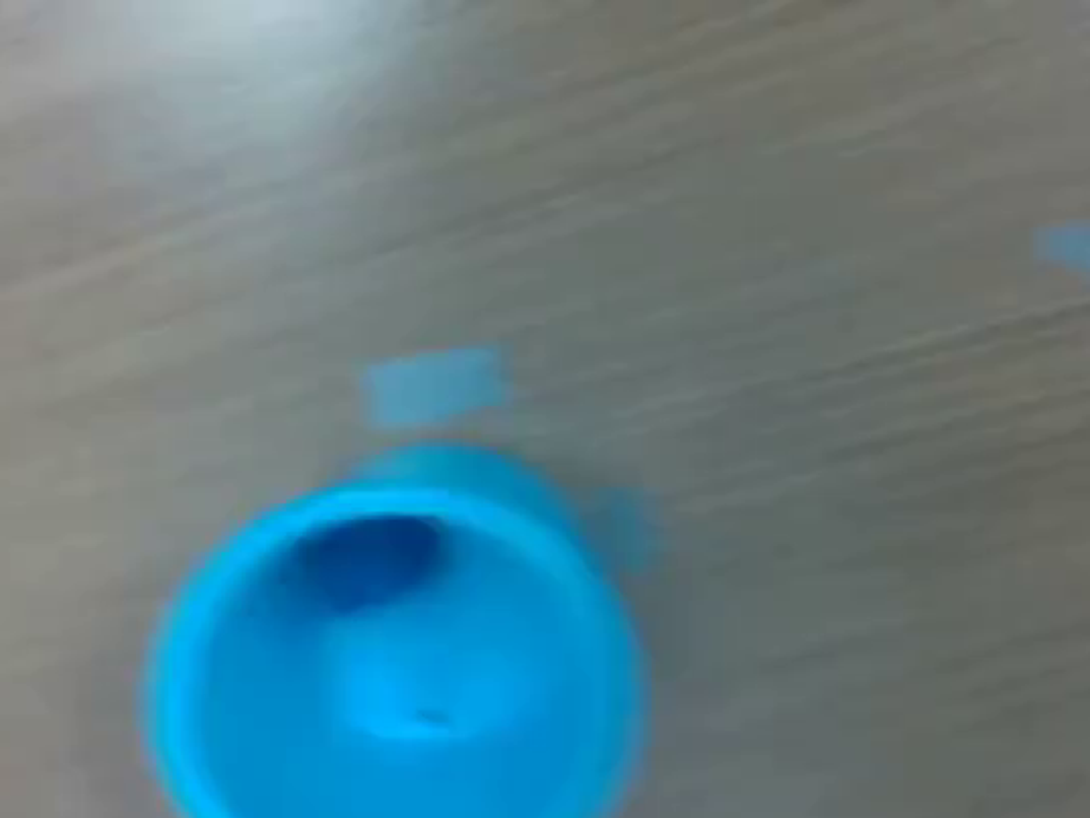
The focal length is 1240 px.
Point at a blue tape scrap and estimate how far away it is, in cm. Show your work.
Pixel: (431, 386)
Edge pixels: (368, 401), (503, 375)
Apparent size = √((503 - 368)² + (401 - 375)²) = 137 px
Real size ≈ 3.5 cm
Depth = focal length · real size / apparent size = 1240 · 3.5 / 137 = 31.7 cm
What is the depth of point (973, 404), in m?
0.31
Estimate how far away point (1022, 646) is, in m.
0.33
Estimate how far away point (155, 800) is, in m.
0.35
